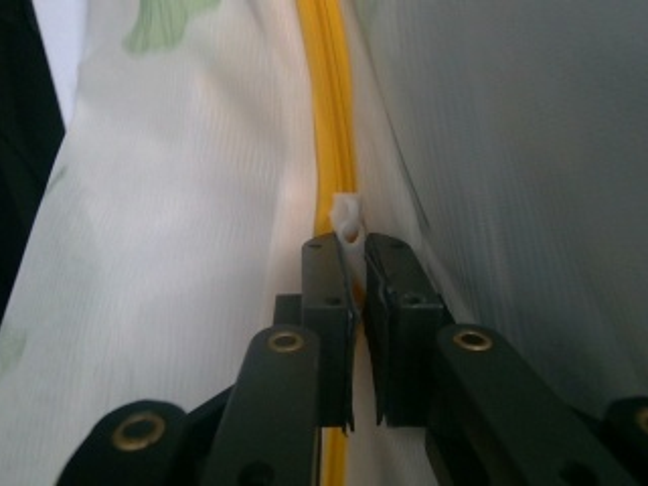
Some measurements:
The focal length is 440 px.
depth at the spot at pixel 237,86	12.5 cm
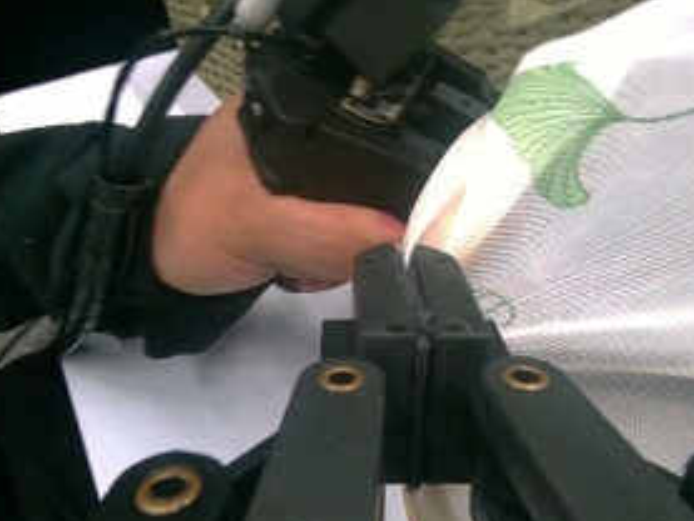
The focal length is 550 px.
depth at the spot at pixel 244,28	15.6 cm
